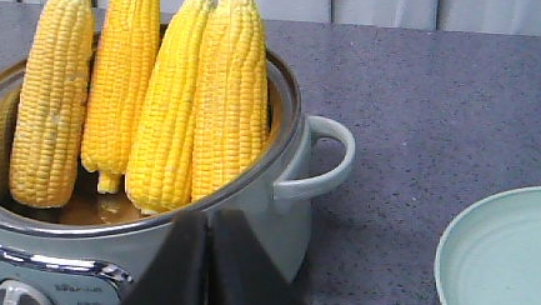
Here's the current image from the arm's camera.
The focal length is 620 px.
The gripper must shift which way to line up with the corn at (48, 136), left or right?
Left
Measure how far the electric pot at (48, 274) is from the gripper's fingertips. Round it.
23cm
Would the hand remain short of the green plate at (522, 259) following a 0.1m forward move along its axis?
Yes
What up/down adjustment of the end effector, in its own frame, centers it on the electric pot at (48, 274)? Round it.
13cm down
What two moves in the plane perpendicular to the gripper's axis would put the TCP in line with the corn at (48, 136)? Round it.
11cm left, then 11cm down
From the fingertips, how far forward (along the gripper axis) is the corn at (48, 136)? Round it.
30cm
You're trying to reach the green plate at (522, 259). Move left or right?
Right
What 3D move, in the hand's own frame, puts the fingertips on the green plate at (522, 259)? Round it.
22cm right, then 19cm down, then 27cm forward
